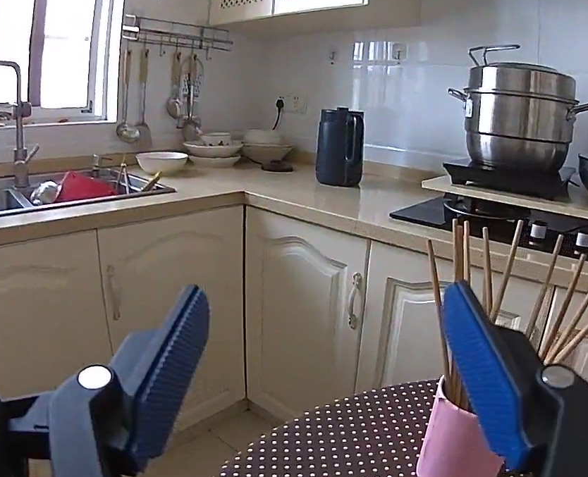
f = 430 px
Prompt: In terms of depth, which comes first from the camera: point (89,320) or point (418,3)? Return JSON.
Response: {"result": "point (89,320)"}

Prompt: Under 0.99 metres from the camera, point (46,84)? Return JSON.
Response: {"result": false}

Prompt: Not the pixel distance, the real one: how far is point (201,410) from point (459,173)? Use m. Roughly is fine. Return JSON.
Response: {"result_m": 1.1}

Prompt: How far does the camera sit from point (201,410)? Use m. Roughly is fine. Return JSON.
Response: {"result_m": 1.3}

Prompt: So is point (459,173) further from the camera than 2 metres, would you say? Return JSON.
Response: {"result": false}

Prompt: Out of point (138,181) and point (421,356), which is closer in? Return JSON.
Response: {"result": "point (421,356)"}

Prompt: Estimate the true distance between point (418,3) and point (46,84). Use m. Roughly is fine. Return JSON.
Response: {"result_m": 1.4}

